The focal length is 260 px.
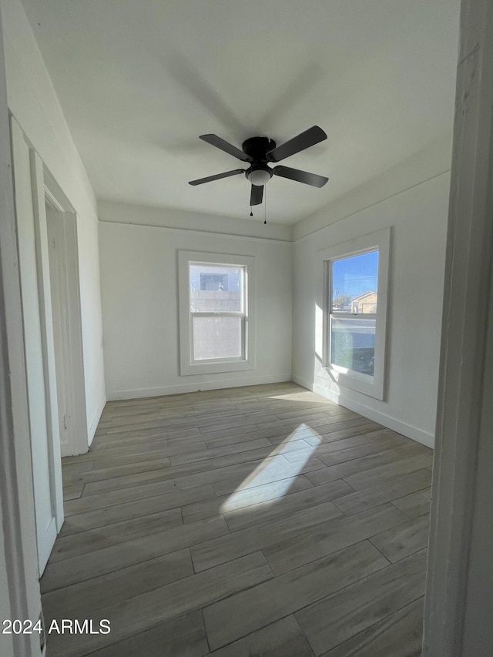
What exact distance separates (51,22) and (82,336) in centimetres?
186

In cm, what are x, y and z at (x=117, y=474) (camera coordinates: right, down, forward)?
(-97, 110, 196)

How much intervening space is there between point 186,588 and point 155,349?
281cm

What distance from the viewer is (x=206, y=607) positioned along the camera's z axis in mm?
1092

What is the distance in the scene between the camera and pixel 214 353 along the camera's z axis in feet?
13.3

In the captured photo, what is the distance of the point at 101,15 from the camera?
1.25 m

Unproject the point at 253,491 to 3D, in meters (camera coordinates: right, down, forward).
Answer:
(0.05, 1.11, 1.77)

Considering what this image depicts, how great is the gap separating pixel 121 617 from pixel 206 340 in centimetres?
309

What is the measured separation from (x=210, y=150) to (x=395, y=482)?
2.97 m

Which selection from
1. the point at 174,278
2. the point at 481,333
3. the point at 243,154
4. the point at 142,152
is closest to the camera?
the point at 481,333

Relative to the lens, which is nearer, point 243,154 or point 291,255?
point 243,154

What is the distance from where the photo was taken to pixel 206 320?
3.95 meters

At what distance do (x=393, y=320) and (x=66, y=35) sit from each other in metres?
3.07

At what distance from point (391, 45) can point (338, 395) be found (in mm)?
3132

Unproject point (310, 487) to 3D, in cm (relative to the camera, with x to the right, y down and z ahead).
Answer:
(45, 111, 181)

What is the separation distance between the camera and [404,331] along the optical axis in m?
2.52

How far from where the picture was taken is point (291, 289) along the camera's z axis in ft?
14.1

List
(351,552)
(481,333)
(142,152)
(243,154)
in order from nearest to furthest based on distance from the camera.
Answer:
(481,333), (351,552), (243,154), (142,152)

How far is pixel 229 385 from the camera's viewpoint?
4.07 meters

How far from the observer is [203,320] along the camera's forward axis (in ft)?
12.9

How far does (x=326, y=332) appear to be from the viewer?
3.63 metres

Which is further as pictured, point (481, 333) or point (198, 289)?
point (198, 289)

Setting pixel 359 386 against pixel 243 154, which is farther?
pixel 359 386
